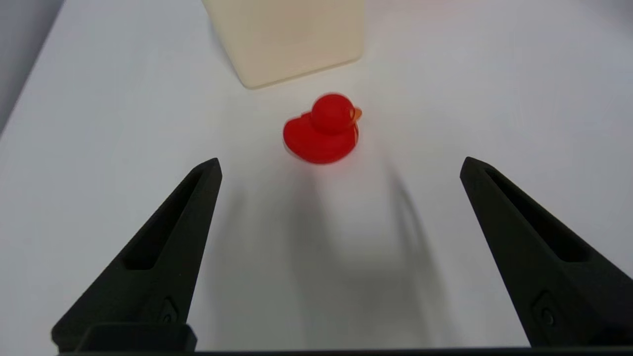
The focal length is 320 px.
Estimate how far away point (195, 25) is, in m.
0.36
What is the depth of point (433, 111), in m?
0.24
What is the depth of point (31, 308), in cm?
20.6
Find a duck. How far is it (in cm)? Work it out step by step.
Location: (324, 129)
Endpoints: (295, 155), (357, 107)
Size in the image = √((357 - 295)² + (155 - 107)²) = 78 px
Actual size ≈ 5.3 cm
Depth = focal length × actual size / size in the image = 320 × 5.3 / 78 = 21.7 cm
